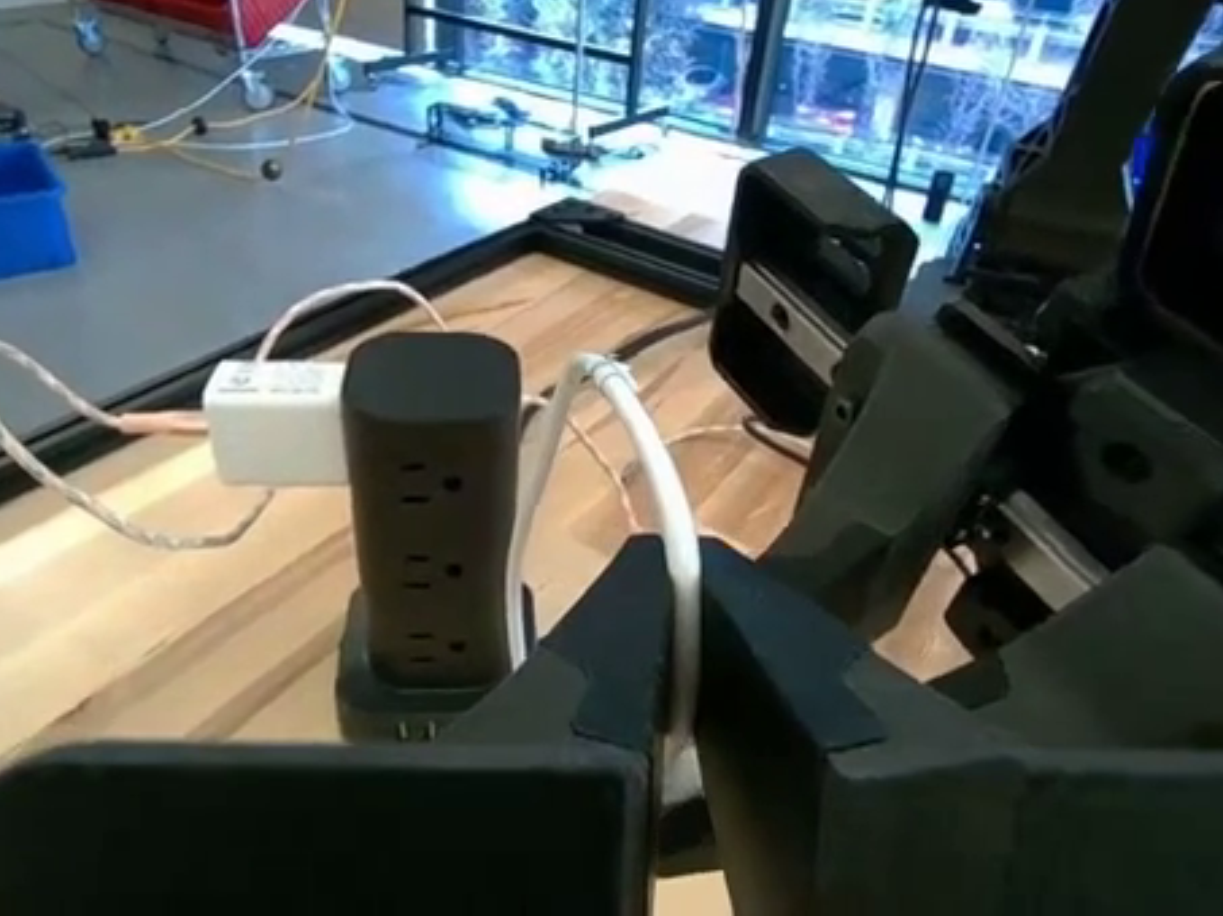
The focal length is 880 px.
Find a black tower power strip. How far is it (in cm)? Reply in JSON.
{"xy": [430, 522], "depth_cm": 30.3}
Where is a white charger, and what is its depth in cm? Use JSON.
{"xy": [271, 414], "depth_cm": 29.9}
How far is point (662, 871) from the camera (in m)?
0.12
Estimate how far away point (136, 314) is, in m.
2.29
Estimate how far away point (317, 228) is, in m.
2.84
